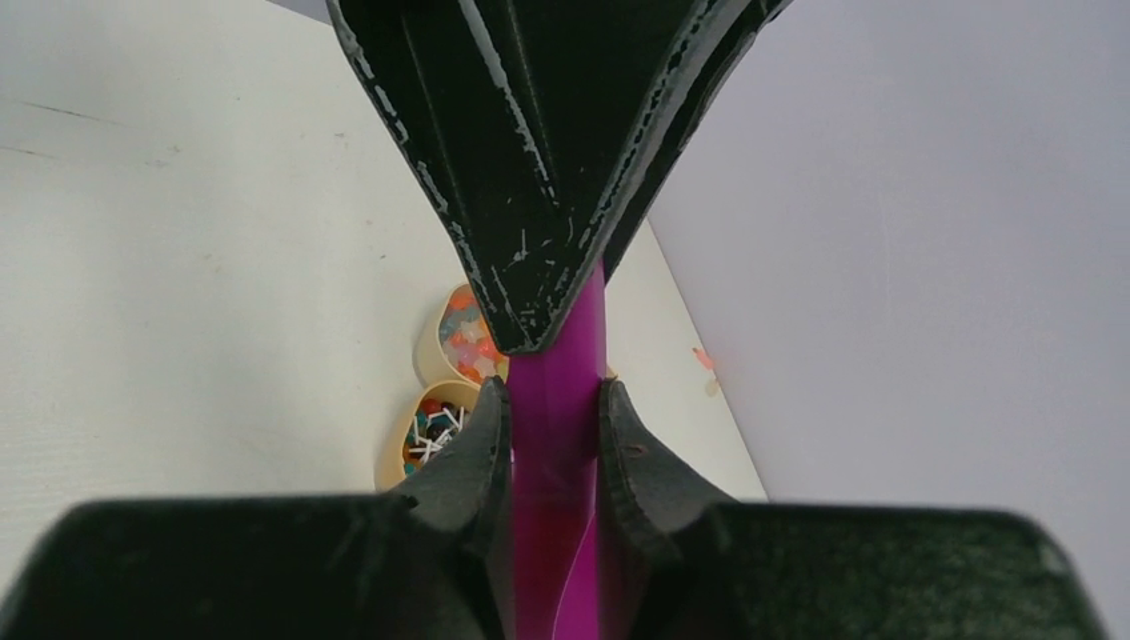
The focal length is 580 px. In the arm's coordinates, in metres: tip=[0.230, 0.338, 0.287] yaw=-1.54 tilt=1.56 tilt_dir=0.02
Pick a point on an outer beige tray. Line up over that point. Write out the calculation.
Outer beige tray: at (457, 392)
Going straight down, the gripper lands at: (560, 393)
Offset right in the picture ~ 0.082 m (measured in the arm's xy plane; from this camera angle, the point appears left of the landing spot)
Offset up in the picture ~ 0.150 m
Picture right, in the arm's axes = (cos(yaw), sin(yaw)) = (cos(-1.54), sin(-1.54)) = (0.031, -1.000)
Picture up, in the arm's axes = (-sin(yaw), cos(yaw)) = (1.000, 0.031)
Move = offset right * picture right + offset up * picture up = 0.082 * (0.031, -1.000) + 0.150 * (1.000, 0.031) = (0.153, -0.077) m
New position = tip + move = (0.230, 0.338) + (0.153, -0.077) = (0.383, 0.261) m
Length of the move = sqrt(0.153**2 + (-0.077)**2) = 0.171 m
Lined up before moving (within 0.02 m)? 0.171 >= 0.02, so no
